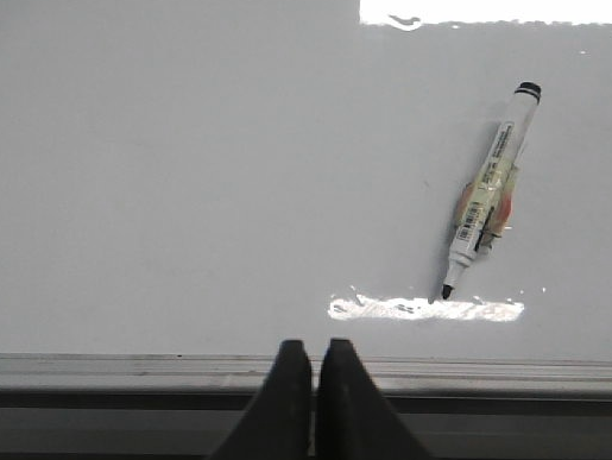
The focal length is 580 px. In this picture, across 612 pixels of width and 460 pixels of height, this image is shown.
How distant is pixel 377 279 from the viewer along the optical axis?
0.34 meters

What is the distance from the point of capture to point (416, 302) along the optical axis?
0.34 meters

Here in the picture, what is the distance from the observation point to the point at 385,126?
0.36 metres

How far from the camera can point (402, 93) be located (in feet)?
1.20

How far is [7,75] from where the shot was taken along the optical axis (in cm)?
36.2

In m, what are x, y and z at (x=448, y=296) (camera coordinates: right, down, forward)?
(0.080, 0.037, 0.327)

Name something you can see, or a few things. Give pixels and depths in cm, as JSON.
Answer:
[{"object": "marker", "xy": [487, 195], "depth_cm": 32.7}]

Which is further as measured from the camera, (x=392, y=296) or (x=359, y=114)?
(x=359, y=114)

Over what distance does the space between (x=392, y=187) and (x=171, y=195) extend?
132 millimetres

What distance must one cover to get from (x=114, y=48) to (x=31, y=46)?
0.166 ft

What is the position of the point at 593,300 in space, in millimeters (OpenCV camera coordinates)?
(167, 41, 341)

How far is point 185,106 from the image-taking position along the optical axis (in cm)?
36.0

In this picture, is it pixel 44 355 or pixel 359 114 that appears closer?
pixel 44 355

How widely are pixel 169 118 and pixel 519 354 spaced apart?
0.25 meters

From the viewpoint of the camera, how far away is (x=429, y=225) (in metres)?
0.35

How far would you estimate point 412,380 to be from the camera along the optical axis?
0.33 m

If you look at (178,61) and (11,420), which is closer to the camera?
(11,420)
